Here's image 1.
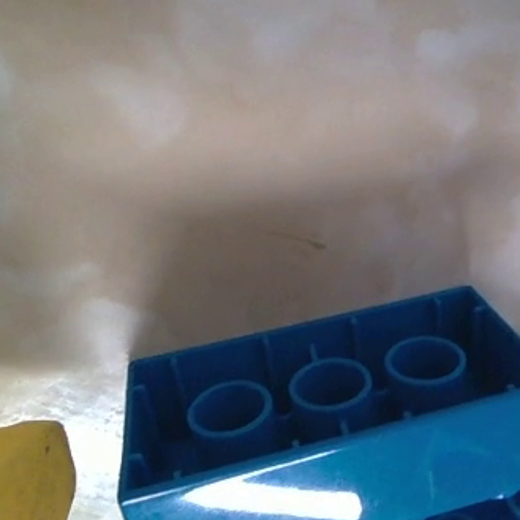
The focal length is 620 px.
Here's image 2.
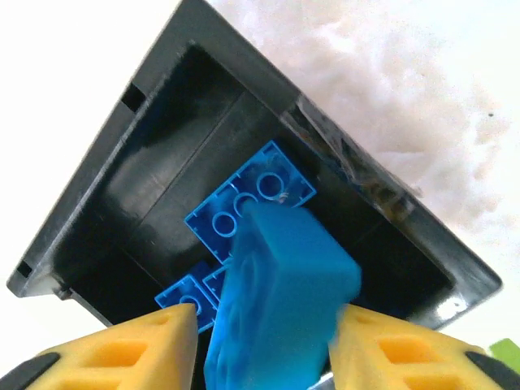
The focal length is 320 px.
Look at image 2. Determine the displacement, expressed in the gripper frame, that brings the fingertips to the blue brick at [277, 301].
3mm to the right, 18mm up and 11mm back
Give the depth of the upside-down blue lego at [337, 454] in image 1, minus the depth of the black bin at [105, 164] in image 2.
-23mm
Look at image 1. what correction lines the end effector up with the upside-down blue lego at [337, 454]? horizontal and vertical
1mm to the right and 7mm up
